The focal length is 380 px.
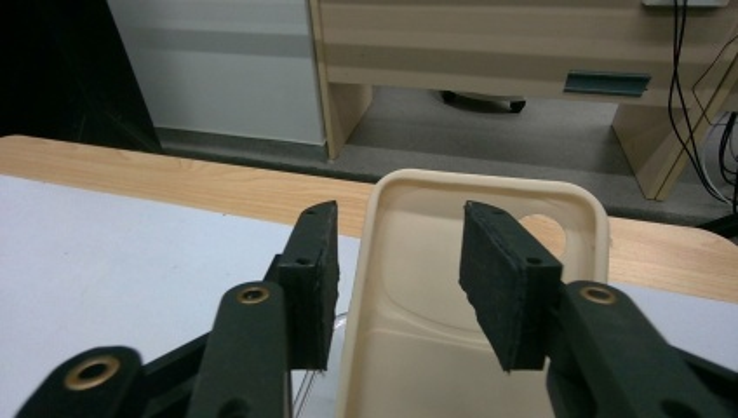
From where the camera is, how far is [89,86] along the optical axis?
124.4 cm

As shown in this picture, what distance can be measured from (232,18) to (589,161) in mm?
1435

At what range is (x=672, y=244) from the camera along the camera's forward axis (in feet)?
0.946

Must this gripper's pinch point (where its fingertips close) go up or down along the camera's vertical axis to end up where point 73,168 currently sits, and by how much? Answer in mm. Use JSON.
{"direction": "up", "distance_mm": 51}

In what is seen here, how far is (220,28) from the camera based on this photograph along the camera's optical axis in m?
1.320

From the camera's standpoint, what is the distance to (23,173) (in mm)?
410

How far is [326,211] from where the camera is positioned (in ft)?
0.326

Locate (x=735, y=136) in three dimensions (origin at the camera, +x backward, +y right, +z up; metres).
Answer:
(-1.236, 1.205, 0.235)

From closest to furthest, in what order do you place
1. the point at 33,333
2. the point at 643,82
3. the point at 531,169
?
the point at 33,333, the point at 643,82, the point at 531,169

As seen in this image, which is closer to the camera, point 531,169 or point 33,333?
point 33,333

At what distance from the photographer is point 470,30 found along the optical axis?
112.3 cm

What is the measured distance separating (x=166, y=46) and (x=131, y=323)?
1.513 meters

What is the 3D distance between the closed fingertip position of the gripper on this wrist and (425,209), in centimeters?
3.2

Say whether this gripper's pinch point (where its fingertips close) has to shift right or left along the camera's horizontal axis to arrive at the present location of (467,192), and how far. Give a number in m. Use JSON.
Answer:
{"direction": "right", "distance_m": 0.027}

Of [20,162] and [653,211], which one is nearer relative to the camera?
[20,162]

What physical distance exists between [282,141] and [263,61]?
0.326 metres

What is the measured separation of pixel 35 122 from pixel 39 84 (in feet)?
0.424

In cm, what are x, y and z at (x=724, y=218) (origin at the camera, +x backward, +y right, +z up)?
(-106.6, 101.2, -2.9)

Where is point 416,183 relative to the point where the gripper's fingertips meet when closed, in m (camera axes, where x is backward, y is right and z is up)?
(-0.027, 0.009, 0.016)

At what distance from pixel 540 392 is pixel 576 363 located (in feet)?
0.228

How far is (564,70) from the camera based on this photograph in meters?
1.115

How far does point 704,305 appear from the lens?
0.222 metres

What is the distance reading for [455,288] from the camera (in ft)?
0.445

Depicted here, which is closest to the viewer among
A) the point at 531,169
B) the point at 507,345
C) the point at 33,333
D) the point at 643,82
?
the point at 507,345

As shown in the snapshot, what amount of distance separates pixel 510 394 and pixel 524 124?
1823 mm

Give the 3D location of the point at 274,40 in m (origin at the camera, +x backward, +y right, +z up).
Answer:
(-1.295, -0.323, 0.575)

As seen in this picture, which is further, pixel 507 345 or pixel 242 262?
pixel 242 262
